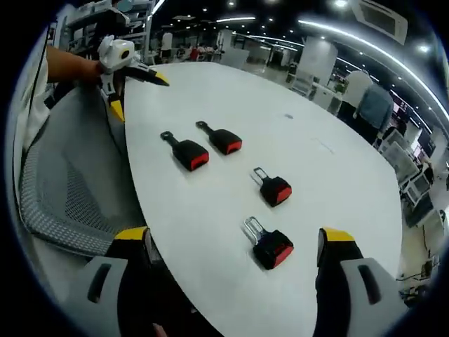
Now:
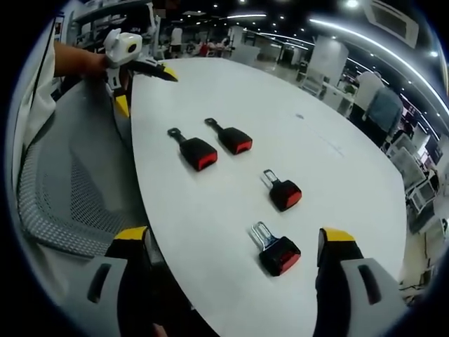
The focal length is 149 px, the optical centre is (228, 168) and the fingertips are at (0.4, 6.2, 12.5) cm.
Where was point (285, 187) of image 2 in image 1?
[275, 184]
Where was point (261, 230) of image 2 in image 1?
[253, 225]
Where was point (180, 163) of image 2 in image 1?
[173, 165]
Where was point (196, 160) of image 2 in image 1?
[189, 161]
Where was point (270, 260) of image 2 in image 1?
[264, 253]
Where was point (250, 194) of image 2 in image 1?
[241, 191]
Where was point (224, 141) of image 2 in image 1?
[215, 142]
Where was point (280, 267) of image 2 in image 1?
[273, 260]
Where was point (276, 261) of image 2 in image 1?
[269, 254]
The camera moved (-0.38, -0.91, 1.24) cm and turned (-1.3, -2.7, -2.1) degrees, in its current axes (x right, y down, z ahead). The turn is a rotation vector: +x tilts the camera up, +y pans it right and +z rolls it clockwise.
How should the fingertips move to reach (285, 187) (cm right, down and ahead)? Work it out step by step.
In image 1: (275, 184)
Lens distortion: small
Without the rotation = (275, 184) rotated by (1.3, 2.7, 2.1) degrees = (282, 183)
Parallax in y = 183 - 187 = -4 px, too small to triangulate
Depth ≈ 27.1 cm
Right of the camera ≈ 11.0 cm
Down from the camera ≈ 3.7 cm
From the fingertips = (right, down, depth) - fingertips = (11.0, 3.7, 27.1) - (0.4, 6.2, 12.5) = (10.6, -2.5, 14.6) cm
Between the fingers? no
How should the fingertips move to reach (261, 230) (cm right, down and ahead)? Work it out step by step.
In image 1: (253, 225)
Lens distortion: small
Without the rotation = (253, 225) rotated by (1.3, 2.7, 2.1) degrees = (258, 223)
Parallax in y = 223 - 230 = -7 px, too small to triangulate
Depth ≈ 23.6 cm
Right of the camera ≈ 5.6 cm
Down from the camera ≈ 10.6 cm
From the fingertips = (right, down, depth) - fingertips = (5.6, 10.6, 23.6) - (0.4, 6.2, 12.5) = (5.2, 4.4, 11.1) cm
Between the fingers? no
